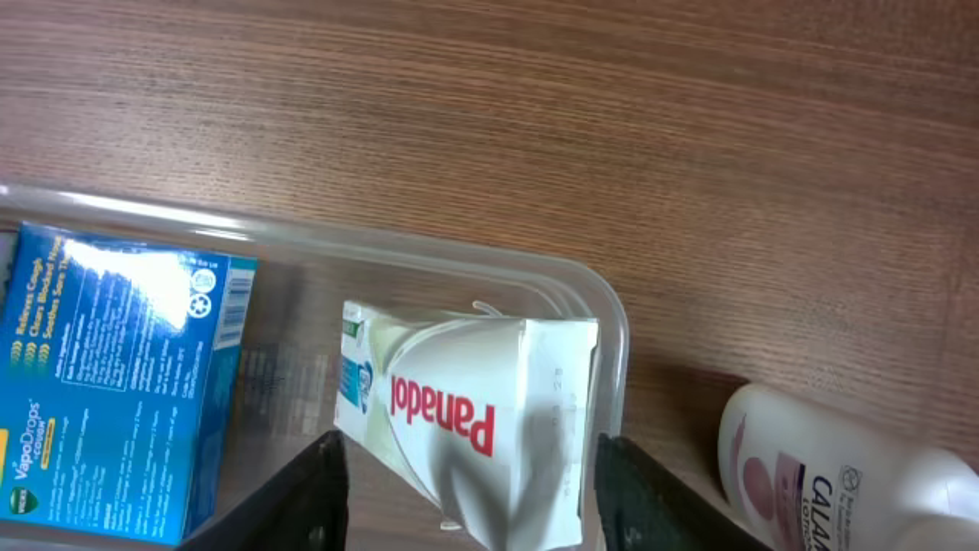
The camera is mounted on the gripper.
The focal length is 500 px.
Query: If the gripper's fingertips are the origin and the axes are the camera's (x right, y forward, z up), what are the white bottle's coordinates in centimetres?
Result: 9.8, 4.2, -2.5
